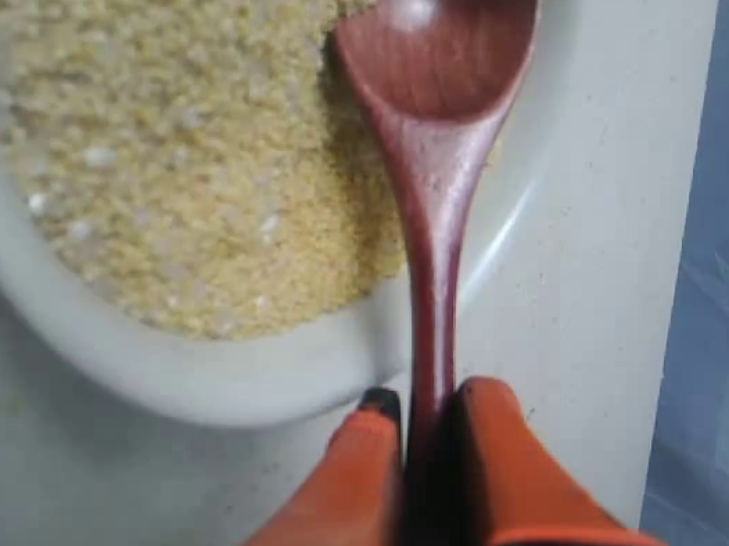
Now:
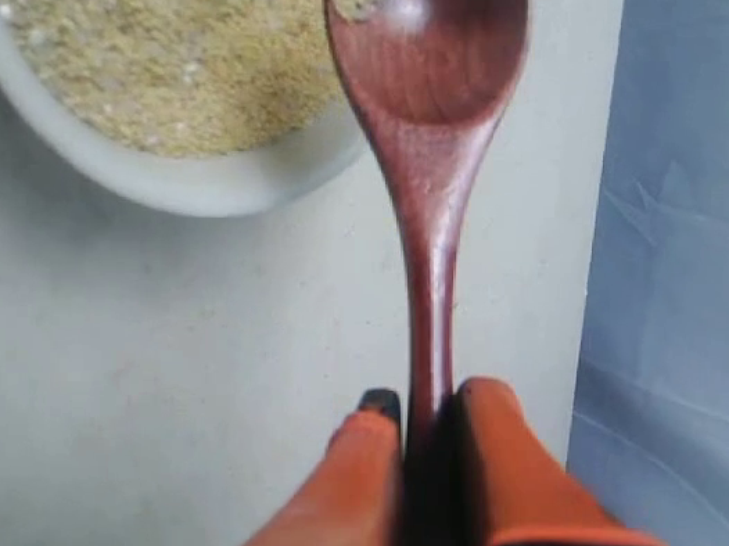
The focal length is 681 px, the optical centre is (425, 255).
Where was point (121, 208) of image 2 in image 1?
hidden
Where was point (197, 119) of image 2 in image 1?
[279, 288]
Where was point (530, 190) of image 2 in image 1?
[611, 277]
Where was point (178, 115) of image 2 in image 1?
[257, 288]
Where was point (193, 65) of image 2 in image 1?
[273, 220]
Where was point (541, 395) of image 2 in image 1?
[618, 490]
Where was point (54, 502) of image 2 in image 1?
out of view
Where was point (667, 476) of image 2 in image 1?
out of view
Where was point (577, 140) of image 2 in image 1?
[658, 218]
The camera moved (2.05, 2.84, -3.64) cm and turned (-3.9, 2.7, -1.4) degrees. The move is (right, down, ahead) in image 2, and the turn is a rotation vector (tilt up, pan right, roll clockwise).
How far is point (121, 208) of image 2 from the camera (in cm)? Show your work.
Match in image 1: hidden, so can't triangulate
Estimated depth ≈ 20.3 cm
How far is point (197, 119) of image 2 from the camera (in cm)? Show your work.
Match in image 1: (279, 288)
Lens distortion: small
With the camera's turn undone = (279, 288) rotated by (3.9, -2.7, 1.4) degrees = (245, 238)
Shift in y = 238 - 119 = 119 px
Pixels from centre = 238 - 255 = -17 px
Depth = (focal length × move down - pixels from centre × move ahead) / shift = (681 × 2.84 - (-17) × (-3.64)) / 119 = (1934.04 - 61.88) / 119 = 1872.16 / 119 = 15.7 cm
